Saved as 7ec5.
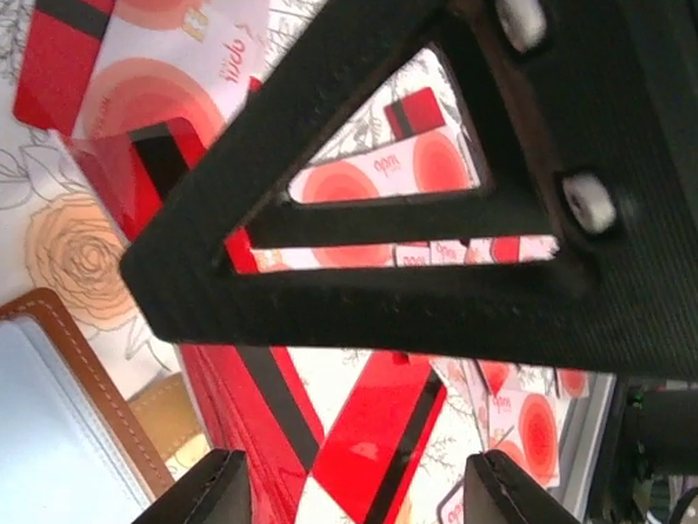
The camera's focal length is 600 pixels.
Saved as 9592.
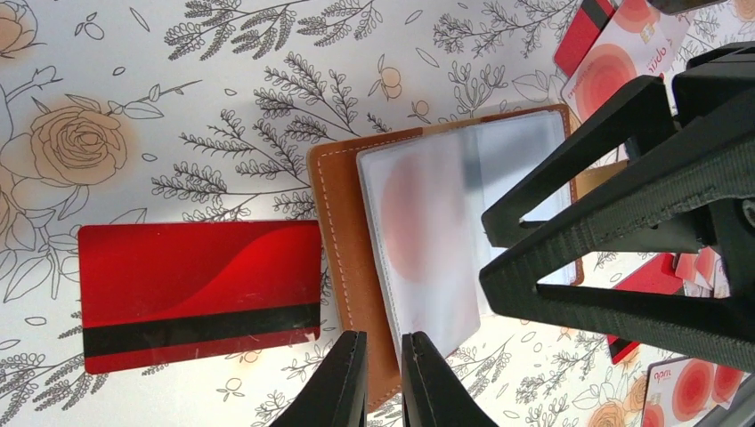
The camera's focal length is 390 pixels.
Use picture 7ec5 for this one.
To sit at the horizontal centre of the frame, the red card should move right.
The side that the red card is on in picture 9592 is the left.
